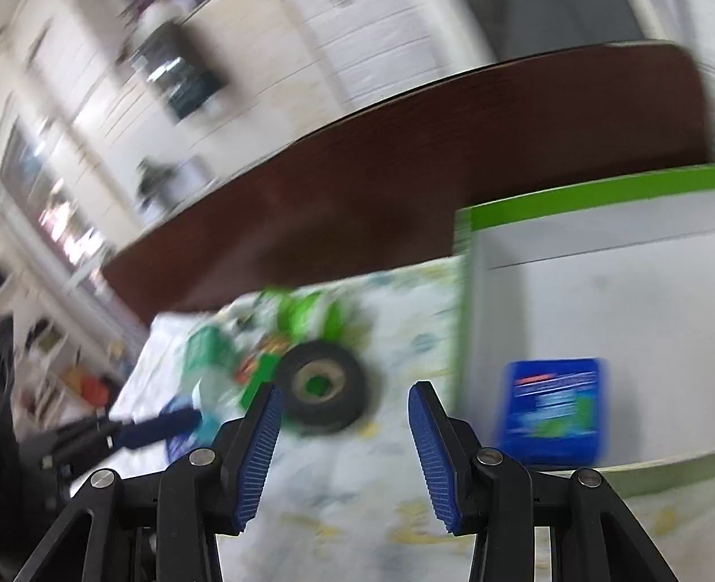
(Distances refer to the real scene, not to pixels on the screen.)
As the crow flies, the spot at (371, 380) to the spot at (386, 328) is 0.052 m.
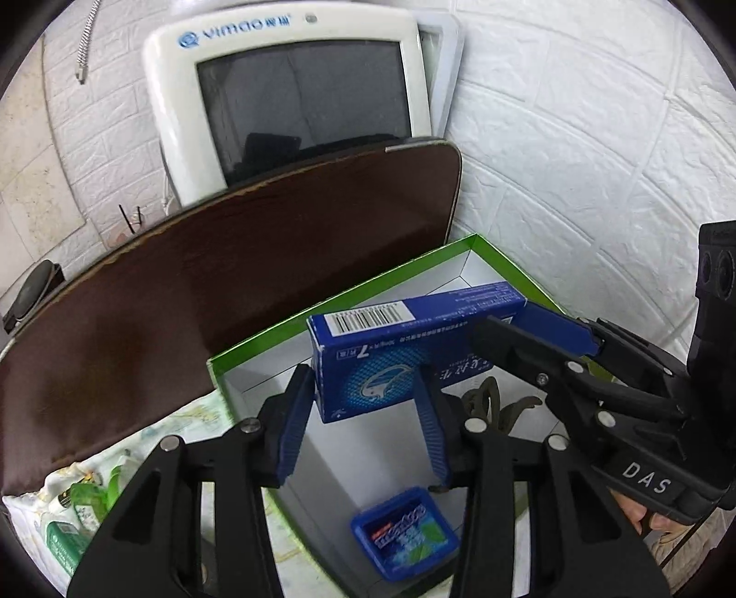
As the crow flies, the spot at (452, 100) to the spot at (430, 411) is 0.250 m.
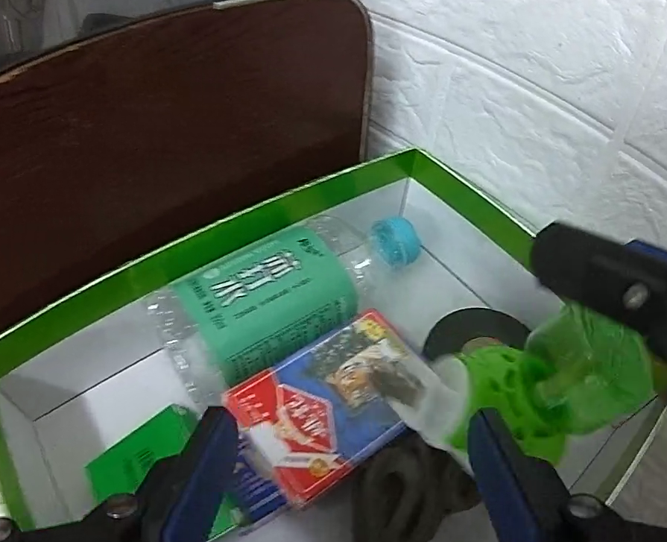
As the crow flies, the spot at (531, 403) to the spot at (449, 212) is 0.154 m.
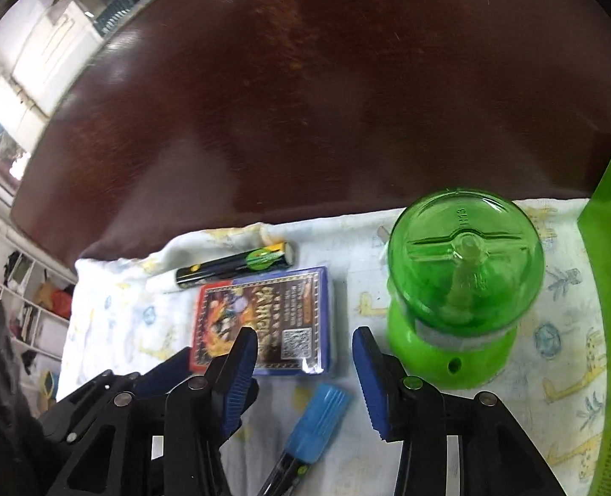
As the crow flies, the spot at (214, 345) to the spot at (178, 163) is 0.100 m.
